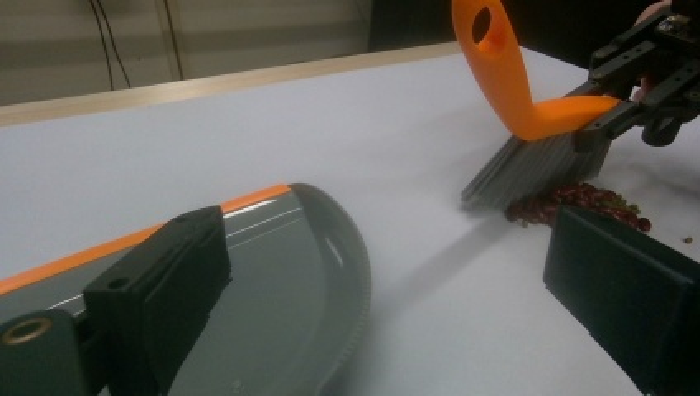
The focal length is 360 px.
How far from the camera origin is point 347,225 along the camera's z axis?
23.2 centimetres

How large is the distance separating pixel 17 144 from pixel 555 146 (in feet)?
1.331

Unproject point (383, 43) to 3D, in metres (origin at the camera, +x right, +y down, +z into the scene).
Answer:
(0.143, -0.663, 1.532)

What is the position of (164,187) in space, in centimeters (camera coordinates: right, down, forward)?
(-13.2, -0.8, 25.2)

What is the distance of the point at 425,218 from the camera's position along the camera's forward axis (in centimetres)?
25.0

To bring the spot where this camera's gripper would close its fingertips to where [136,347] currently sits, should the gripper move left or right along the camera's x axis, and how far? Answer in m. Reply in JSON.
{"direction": "left", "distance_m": 0.046}

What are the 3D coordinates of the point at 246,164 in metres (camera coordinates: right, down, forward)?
(-0.082, -0.027, 0.283)

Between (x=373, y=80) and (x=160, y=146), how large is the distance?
259 millimetres

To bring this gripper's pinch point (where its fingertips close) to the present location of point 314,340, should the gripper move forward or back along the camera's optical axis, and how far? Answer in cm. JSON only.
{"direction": "forward", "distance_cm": 6.0}

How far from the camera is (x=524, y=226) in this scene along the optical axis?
0.825 feet

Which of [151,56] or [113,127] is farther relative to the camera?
[151,56]

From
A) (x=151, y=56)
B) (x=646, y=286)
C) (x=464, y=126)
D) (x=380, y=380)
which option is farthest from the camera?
(x=151, y=56)

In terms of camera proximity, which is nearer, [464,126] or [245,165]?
[245,165]

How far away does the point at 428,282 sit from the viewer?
20.7cm

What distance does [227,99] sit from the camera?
1.202 ft

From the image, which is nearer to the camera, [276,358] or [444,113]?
[276,358]

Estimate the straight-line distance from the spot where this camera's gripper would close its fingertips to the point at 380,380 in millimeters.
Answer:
89

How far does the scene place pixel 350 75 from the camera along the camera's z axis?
448mm

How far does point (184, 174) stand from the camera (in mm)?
267

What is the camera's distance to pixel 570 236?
0.259ft

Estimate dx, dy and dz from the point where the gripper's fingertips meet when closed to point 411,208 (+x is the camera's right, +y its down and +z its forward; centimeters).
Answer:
(3.4, 0.0, 14.3)

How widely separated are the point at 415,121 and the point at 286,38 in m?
1.359

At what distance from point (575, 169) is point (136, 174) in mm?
335

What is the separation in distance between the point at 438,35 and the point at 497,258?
51.33 inches

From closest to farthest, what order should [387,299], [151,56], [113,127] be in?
[387,299], [113,127], [151,56]

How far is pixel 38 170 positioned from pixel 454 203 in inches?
11.88

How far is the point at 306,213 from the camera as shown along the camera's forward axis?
236 millimetres
